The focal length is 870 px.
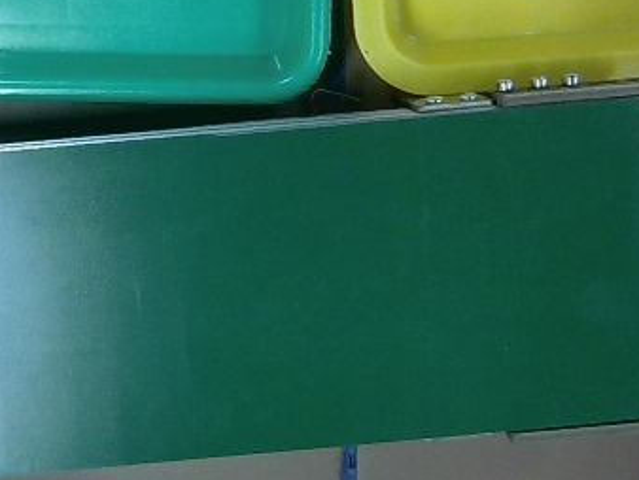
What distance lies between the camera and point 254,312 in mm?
389

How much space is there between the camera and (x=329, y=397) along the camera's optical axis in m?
0.399

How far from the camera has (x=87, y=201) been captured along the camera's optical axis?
375mm

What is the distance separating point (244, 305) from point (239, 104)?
0.347 ft

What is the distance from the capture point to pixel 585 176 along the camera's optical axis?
1.241 feet

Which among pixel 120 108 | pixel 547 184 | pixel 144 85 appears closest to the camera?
pixel 547 184

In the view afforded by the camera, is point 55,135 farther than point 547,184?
Yes

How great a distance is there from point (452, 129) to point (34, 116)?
8.19 inches

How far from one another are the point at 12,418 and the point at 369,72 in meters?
0.233

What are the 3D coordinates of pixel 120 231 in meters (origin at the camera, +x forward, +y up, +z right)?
(0.379, 0.004, -0.087)

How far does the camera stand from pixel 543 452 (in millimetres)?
489

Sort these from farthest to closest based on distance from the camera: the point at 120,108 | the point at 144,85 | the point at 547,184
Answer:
the point at 120,108
the point at 144,85
the point at 547,184

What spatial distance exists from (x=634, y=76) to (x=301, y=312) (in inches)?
7.51

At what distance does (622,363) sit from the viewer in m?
0.400

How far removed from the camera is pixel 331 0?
39.7cm

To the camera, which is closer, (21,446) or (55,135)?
(21,446)

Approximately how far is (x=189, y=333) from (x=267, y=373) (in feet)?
0.128

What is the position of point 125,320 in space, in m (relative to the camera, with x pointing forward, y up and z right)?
(0.389, -0.035, -0.086)

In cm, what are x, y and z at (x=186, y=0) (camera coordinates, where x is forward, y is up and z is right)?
(41.4, 11.5, -6.4)

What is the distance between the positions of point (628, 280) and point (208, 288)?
0.186 metres

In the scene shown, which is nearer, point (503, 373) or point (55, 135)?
point (503, 373)

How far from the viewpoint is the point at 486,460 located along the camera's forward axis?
48.9cm

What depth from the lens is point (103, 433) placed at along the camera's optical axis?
401mm
